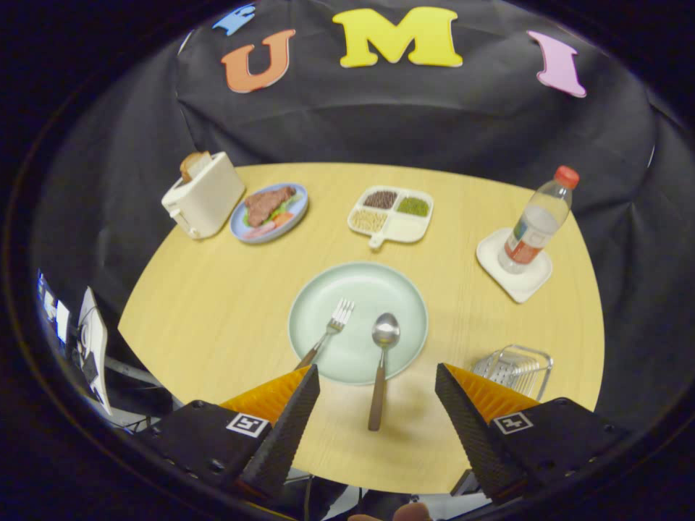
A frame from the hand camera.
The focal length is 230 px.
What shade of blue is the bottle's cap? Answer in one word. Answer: Red
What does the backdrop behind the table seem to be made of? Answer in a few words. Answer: Dark fabric
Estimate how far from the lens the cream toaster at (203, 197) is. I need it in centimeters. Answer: approx. 43.0 centimeters
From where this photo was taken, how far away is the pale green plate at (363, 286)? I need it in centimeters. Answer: approx. 36.8 centimeters
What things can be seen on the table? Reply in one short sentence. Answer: There is a toaster with bread, a plate of food, a divided dish, a bottle on a white dish, a plate with a fork and spoon, and a metal grater.
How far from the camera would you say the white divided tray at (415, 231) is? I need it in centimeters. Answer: approx. 42.3 centimeters
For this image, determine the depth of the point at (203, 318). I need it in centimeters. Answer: approx. 37.3 centimeters
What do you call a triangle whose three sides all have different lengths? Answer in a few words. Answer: A scalene triangle
